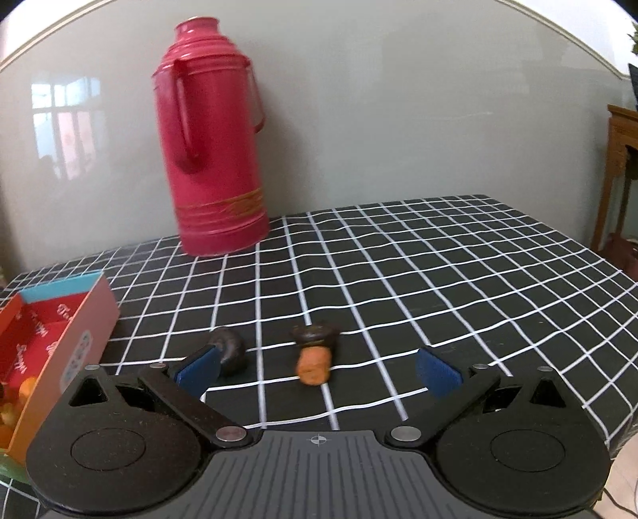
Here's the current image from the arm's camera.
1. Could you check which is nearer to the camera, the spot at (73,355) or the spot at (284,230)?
the spot at (73,355)
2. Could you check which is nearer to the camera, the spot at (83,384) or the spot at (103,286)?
the spot at (83,384)
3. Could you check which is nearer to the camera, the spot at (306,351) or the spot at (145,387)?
the spot at (145,387)
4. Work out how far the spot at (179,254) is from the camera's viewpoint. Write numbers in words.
forty-two centimetres
